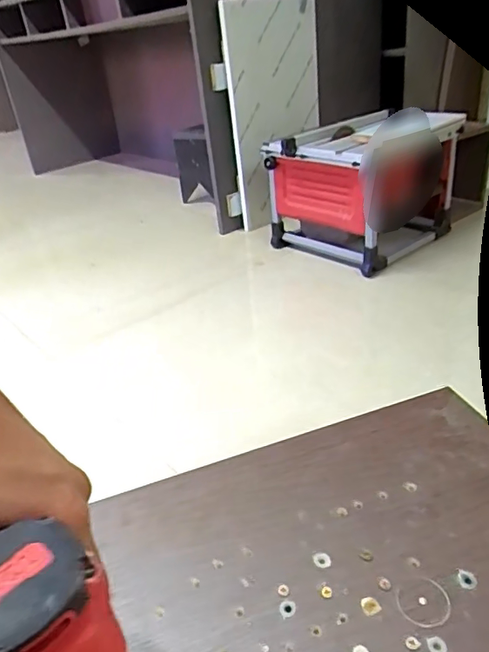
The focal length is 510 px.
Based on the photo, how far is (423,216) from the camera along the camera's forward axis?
55.77 inches

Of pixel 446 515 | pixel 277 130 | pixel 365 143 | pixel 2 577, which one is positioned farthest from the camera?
pixel 277 130

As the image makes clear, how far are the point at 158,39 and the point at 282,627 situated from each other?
2.390m

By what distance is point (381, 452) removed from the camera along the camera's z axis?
477 mm

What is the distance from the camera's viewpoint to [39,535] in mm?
202

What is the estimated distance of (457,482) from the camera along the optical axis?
1.439 feet

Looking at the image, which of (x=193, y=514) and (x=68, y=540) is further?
(x=193, y=514)

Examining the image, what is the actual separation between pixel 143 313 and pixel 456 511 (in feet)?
3.053

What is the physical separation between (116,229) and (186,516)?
1.543m

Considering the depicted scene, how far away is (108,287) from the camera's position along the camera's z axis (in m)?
1.356

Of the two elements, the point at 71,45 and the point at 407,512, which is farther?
the point at 71,45

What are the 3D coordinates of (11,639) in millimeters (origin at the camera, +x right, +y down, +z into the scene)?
(-75, 101, 165)

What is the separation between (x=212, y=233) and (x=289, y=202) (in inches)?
12.82

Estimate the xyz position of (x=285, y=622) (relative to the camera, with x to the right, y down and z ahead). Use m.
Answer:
(0.029, 0.205, 0.353)

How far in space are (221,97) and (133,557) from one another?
162.3cm

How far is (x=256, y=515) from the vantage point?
43.3cm

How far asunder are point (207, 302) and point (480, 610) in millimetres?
956

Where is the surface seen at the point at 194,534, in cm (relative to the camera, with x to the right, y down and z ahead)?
(-4.2, 17.4, 42.5)

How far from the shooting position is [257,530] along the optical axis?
1.378 feet

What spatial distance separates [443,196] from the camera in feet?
4.576

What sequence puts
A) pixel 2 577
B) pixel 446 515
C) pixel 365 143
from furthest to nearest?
pixel 365 143 → pixel 446 515 → pixel 2 577

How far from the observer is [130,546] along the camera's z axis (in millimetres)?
418

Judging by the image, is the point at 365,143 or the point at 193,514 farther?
the point at 365,143
